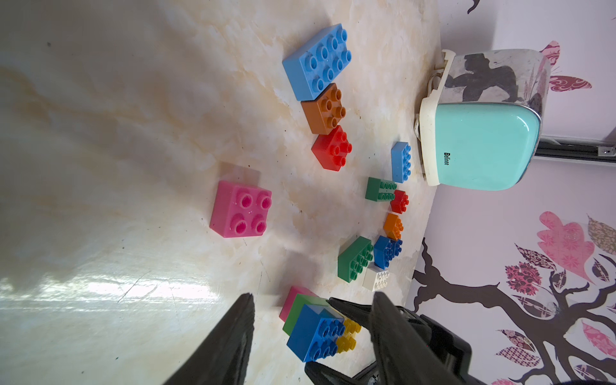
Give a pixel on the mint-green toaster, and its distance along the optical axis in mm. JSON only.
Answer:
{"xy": [480, 146], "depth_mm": 416}

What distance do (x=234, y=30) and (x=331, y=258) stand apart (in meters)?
0.241

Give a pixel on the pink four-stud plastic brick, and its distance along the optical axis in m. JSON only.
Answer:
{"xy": [239, 210], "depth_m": 0.136}

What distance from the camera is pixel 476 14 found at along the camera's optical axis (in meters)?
0.464

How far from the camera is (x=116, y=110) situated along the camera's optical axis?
0.323 feet

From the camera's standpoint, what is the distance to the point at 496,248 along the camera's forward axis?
26.64 inches

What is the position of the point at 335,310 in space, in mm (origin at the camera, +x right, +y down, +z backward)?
(24, 111, -203)

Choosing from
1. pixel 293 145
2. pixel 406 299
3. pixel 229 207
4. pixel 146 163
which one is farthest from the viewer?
pixel 406 299

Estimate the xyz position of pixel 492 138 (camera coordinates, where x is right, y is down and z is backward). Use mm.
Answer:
(333, -79, -392)

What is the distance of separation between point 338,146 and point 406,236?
1.438ft

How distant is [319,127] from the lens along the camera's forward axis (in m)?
0.192

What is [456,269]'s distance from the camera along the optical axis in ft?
2.333

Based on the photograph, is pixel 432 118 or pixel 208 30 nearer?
pixel 208 30

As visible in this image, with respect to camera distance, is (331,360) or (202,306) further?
(331,360)

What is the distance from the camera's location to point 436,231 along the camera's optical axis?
77.1cm

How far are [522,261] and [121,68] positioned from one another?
3.079ft

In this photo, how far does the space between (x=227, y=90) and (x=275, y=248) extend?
12.6cm

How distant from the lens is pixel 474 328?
64.8cm

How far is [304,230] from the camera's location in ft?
0.729
